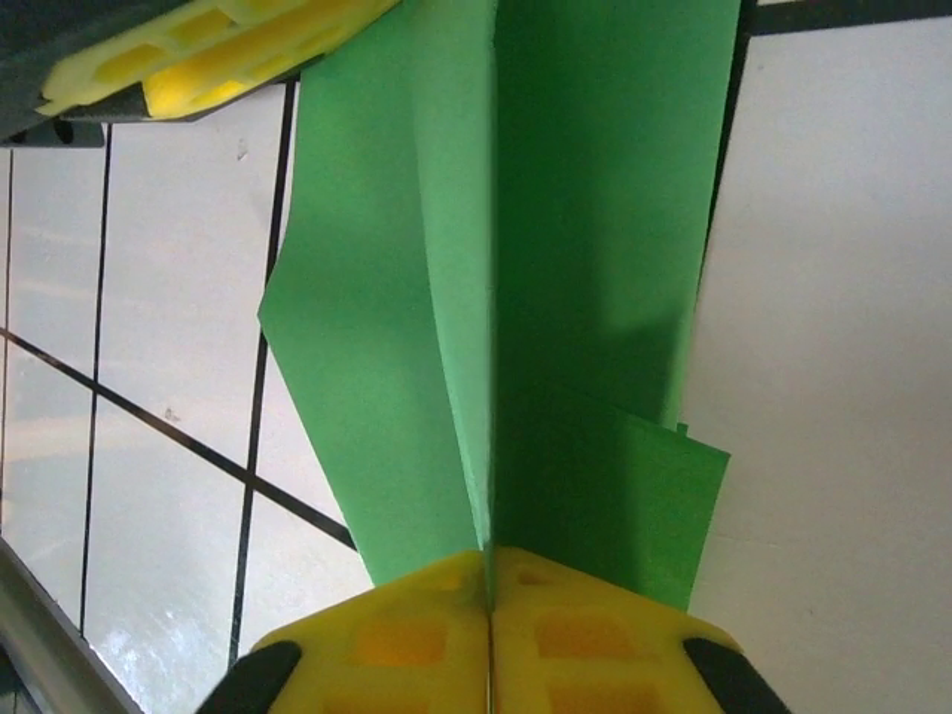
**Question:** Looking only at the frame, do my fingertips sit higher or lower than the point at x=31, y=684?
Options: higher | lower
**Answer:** higher

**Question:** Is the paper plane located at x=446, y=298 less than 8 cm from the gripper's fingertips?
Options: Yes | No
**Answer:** Yes

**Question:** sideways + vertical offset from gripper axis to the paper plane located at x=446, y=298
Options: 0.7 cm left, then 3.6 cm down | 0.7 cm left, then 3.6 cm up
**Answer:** 0.7 cm left, then 3.6 cm up

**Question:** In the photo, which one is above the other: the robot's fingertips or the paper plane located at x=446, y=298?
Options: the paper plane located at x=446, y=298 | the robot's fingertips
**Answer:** the paper plane located at x=446, y=298

